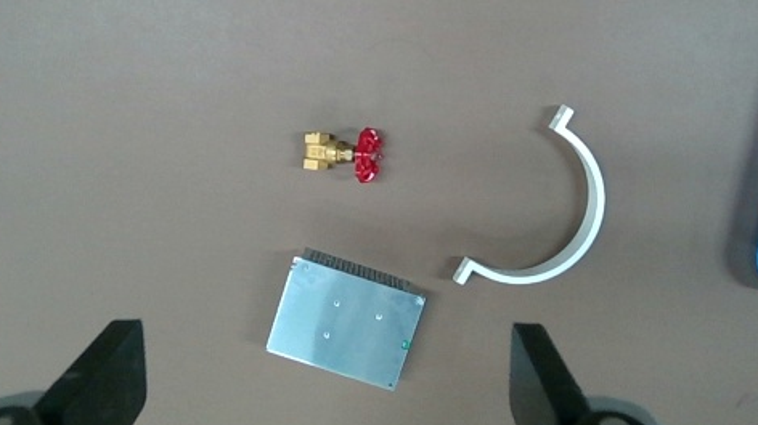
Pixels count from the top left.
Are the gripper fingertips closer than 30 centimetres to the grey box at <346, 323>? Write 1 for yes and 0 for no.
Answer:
0
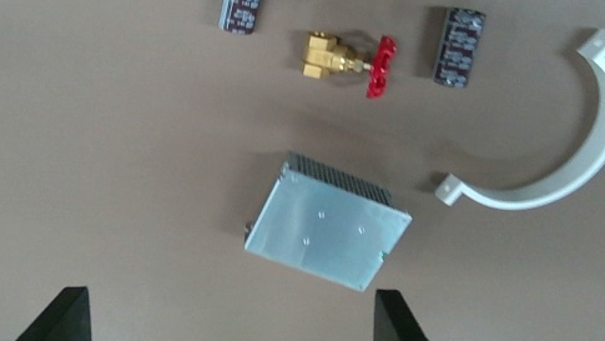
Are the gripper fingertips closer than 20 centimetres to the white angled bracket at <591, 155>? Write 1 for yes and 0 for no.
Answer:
0
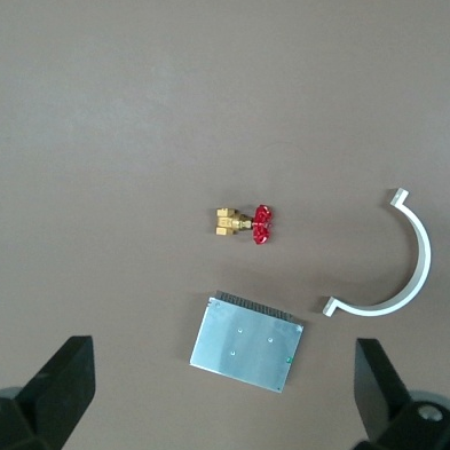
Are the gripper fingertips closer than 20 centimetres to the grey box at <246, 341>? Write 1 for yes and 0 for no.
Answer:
0
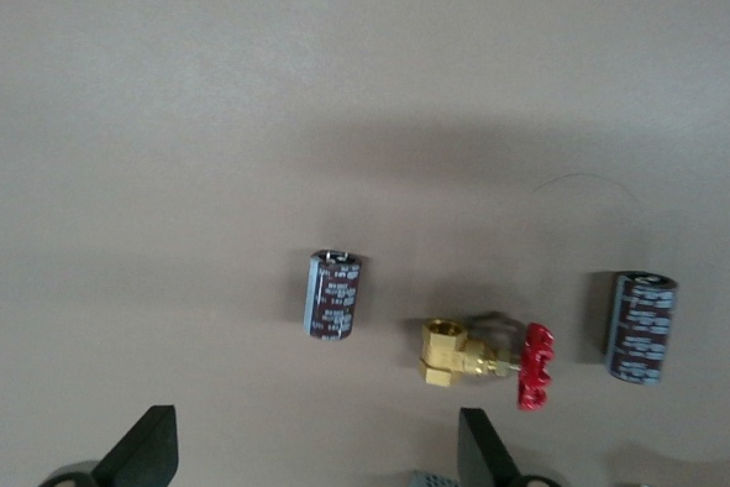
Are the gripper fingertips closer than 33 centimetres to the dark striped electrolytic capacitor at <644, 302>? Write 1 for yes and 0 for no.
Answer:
1
